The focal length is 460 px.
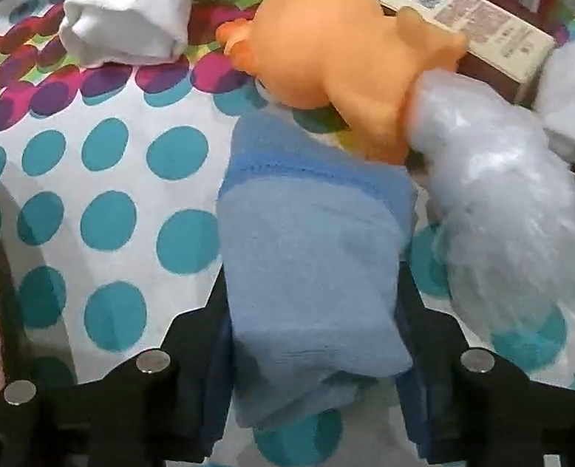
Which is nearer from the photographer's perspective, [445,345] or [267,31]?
[445,345]

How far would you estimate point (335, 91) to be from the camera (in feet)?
0.425

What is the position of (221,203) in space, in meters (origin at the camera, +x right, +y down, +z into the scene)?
(-0.016, -0.007, 0.110)

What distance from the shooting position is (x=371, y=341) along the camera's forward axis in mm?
88

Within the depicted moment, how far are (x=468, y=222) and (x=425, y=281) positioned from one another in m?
0.032

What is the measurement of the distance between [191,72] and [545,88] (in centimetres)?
14.2

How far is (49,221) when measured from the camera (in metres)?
0.165

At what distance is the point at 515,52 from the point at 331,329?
0.110 m

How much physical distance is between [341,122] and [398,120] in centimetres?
4.4

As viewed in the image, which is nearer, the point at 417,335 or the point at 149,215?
the point at 417,335

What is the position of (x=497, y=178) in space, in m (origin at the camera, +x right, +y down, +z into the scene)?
(0.051, -0.012, 0.101)

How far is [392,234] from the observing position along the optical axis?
0.106 metres

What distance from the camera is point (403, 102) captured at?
0.119 m

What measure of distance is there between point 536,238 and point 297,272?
55 millimetres

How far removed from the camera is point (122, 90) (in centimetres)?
18.9

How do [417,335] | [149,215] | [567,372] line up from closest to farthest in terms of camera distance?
[417,335] → [567,372] → [149,215]

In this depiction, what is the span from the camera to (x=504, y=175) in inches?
3.96

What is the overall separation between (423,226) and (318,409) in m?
0.068

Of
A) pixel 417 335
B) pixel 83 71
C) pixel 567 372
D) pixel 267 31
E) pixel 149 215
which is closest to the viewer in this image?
pixel 417 335

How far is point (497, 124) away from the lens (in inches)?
4.22

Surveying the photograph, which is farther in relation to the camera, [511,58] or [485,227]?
[511,58]

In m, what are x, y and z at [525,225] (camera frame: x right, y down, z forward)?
(0.055, 0.000, 0.096)

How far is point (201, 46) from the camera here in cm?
19.3
